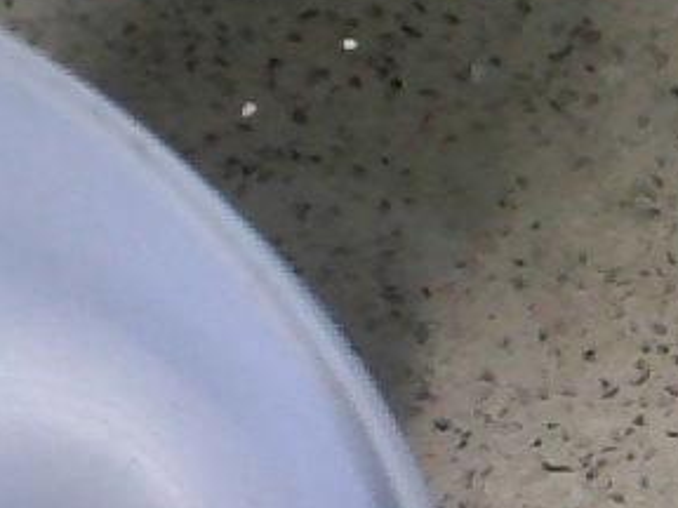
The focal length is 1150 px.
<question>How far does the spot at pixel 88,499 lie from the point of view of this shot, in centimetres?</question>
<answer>The depth is 15.0 cm.</answer>
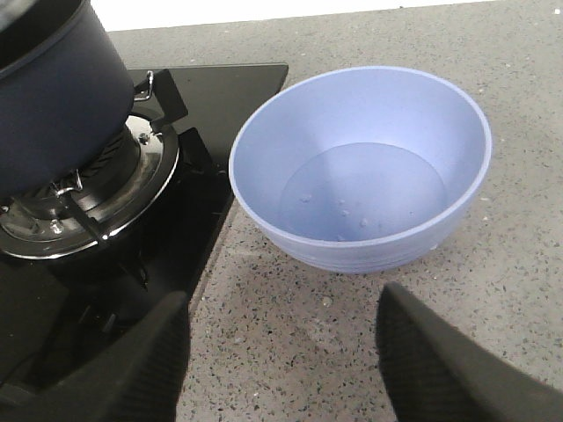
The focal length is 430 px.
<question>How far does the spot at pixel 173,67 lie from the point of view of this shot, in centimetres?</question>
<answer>The depth is 49.5 cm.</answer>
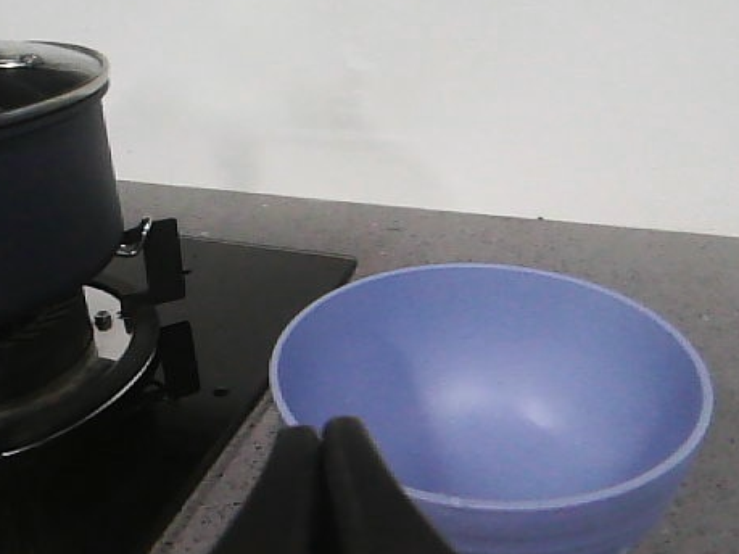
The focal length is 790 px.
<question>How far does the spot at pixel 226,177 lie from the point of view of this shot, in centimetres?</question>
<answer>The depth is 63.8 cm.</answer>
